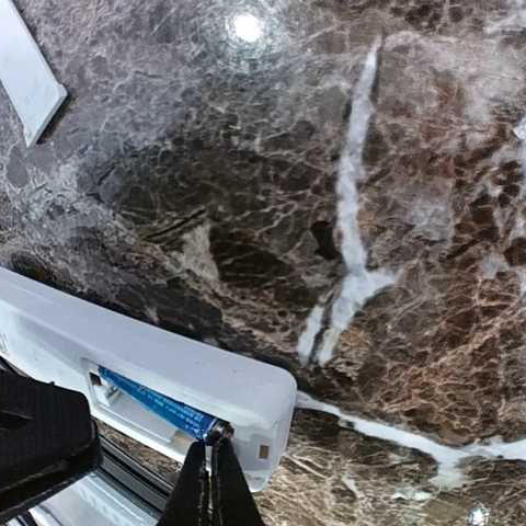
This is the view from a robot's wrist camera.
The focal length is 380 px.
Relative to my gripper, is the blue battery at [156, 408] on the left or the right?
=> left
Say whether the arm needs to shift left or right to align with the cover at [22, 68].
=> left
Does the robot need to move its hand up or down, as its camera sees things, to point at the blue battery at [156, 408]?
=> up
